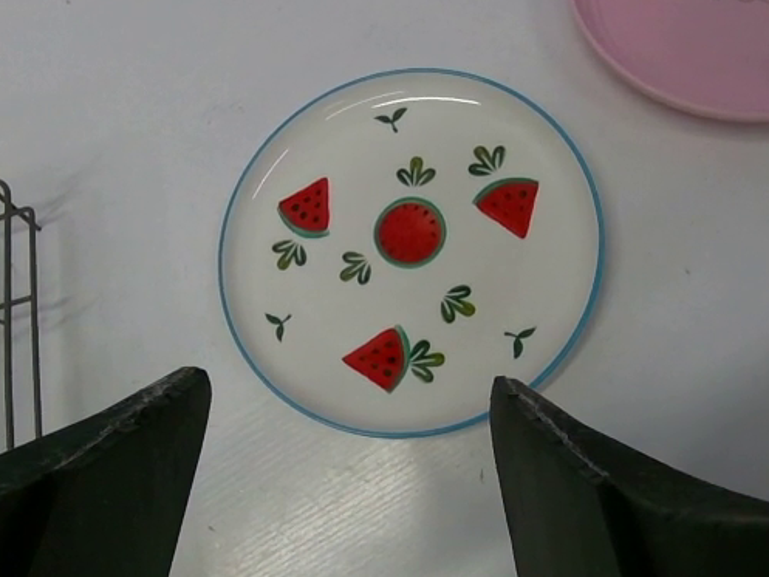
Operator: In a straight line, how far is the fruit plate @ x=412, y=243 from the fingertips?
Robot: 19.4 cm.
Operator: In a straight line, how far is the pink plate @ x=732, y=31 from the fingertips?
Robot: 31.8 cm.
